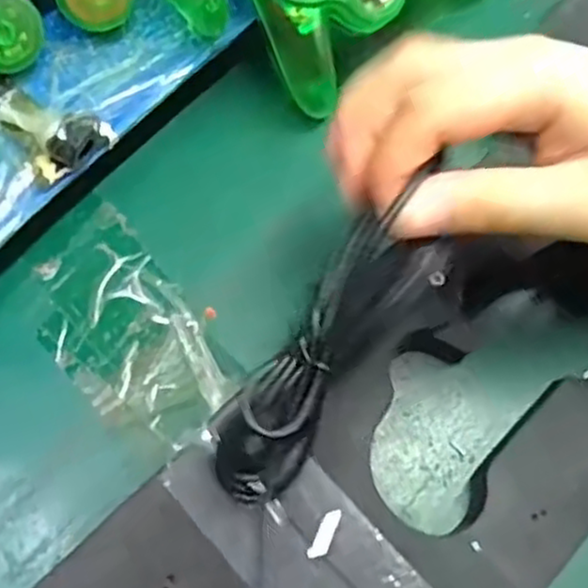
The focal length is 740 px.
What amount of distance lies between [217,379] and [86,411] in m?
0.06

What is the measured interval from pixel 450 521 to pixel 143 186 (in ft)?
0.65

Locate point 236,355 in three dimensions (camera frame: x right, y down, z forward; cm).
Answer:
(-2.5, 2.6, 32.0)

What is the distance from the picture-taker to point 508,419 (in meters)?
0.32

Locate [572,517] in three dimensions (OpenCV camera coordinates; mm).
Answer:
(103, 82, 280)

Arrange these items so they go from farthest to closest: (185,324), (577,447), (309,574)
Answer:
(185,324) > (577,447) > (309,574)

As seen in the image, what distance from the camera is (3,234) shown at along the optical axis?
0.975ft

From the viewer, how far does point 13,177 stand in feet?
0.98

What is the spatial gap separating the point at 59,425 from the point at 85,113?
0.13m

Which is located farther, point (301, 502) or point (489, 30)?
point (489, 30)

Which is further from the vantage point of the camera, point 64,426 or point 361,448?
point 64,426

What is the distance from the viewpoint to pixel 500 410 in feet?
1.04

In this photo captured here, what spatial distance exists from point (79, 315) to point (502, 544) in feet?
0.64

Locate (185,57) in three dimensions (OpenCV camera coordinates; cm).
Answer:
(-5.0, -10.8, 32.9)

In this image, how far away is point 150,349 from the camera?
1.051 ft

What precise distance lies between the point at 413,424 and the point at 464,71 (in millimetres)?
154

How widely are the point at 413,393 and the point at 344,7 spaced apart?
17.1cm

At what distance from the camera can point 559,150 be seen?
21.3cm

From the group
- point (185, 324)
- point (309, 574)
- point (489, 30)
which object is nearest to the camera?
point (309, 574)

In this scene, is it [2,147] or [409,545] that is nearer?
[409,545]

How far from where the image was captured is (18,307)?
324 mm

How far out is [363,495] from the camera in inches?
10.75

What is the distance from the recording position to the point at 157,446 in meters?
0.30
